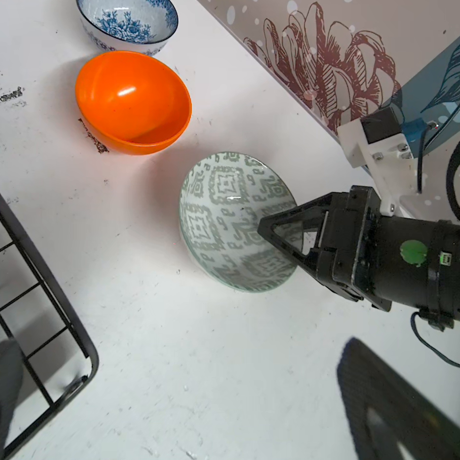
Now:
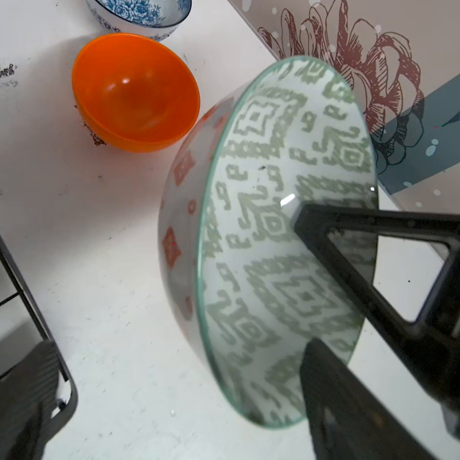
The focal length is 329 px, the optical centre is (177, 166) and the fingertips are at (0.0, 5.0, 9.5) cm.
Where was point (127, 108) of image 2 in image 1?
[126, 117]
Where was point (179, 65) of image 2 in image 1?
[171, 75]
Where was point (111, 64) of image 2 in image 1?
[109, 79]
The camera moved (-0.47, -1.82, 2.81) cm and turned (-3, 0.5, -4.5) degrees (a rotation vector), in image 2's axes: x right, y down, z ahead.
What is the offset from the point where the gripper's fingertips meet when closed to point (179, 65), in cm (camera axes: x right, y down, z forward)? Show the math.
Same point in image 1: (171, 75)
Lens distortion: small
Corrected for the turn = (171, 75) rotated by (3, -0.5, 4.5) degrees = (176, 56)
Disparity in y = 56 - 65 = -9 px, too small to triangulate
Depth: about 31.8 cm
Right of the camera: about 0.2 cm
Down from the camera: about -9.2 cm
From the fingertips = (right, down, depth) - fingertips = (0.2, -9.2, 31.8) - (0.0, 5.0, 9.5) = (0.2, -14.2, 22.3) cm
Between the fingers? no
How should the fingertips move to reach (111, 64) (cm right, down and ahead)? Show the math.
Same point in image 1: (109, 79)
Lens distortion: small
Corrected for the turn = (109, 79) rotated by (3, -0.5, 4.5) degrees = (113, 55)
Disparity in y = 55 - 64 = -9 px, too small to triangulate
Depth: about 30.5 cm
Right of the camera: about -6.1 cm
Down from the camera: about -8.9 cm
From the fingertips = (right, down, depth) - fingertips = (-6.1, -8.9, 30.5) - (0.0, 5.0, 9.5) = (-6.1, -13.9, 21.0) cm
Between the fingers? no
